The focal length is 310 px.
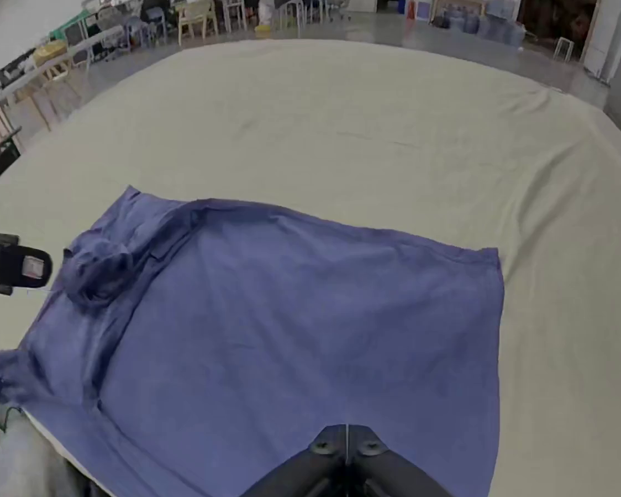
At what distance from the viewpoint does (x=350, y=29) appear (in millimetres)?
4085

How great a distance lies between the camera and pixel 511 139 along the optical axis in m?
0.551

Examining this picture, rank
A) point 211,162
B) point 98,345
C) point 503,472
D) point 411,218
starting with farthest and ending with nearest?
point 211,162, point 411,218, point 98,345, point 503,472

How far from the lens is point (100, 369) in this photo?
280mm

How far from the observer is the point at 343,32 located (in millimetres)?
3886

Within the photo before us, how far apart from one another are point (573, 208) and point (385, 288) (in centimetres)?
39.0

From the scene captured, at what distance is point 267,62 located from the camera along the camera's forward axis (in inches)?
37.79

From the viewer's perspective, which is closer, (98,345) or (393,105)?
(98,345)

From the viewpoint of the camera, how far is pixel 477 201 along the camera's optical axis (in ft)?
1.365

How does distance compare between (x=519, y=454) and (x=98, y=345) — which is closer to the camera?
(x=519, y=454)

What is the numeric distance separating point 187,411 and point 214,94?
0.784 m

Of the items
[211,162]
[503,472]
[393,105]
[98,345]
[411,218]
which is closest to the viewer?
[503,472]

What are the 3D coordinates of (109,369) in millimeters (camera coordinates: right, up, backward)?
(-224, -122, -282)

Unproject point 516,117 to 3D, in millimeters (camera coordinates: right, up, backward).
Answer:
(501, 349, -637)

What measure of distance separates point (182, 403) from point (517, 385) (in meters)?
0.324

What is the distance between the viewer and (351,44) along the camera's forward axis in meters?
1.103

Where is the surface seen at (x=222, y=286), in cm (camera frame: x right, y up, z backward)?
(-9.9, -4.0, -34.4)

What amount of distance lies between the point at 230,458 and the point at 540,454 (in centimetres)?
28.1

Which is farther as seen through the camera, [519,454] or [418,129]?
[418,129]

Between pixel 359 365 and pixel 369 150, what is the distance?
0.371 metres

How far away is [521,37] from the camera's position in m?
3.915

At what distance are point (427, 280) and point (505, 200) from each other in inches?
8.76

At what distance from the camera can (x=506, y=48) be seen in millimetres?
4053
